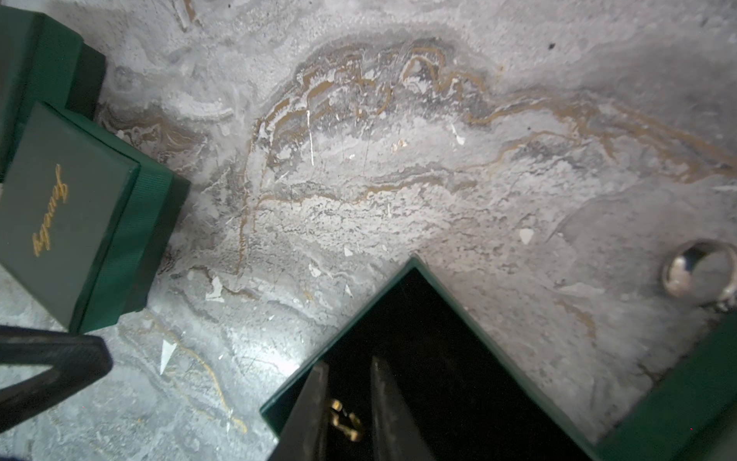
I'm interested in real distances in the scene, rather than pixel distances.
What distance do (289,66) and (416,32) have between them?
0.067 meters

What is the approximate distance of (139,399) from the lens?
14.9 centimetres

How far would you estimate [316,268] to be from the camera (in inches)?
5.18

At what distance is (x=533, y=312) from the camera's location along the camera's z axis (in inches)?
4.46

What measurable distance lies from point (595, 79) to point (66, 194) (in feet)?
0.813

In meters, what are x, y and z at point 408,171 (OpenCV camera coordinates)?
(0.018, -0.026, 0.125)

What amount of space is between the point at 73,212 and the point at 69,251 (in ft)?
0.059

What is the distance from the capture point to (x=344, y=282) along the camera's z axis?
0.129m

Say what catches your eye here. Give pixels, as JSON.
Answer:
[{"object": "silver ring", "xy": [699, 275]}, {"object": "small gold ring", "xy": [343, 420]}, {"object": "lift-off lid box", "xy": [401, 275]}]

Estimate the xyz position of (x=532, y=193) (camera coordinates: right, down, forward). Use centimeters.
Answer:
(6.9, -1.5, 11.5)

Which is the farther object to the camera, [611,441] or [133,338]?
[133,338]

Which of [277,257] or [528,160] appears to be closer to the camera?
[528,160]

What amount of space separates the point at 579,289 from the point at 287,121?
0.153 metres

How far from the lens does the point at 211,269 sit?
0.143 m

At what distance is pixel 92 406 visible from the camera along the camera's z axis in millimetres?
156

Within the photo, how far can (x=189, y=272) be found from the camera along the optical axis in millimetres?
146

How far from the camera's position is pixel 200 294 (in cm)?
14.4
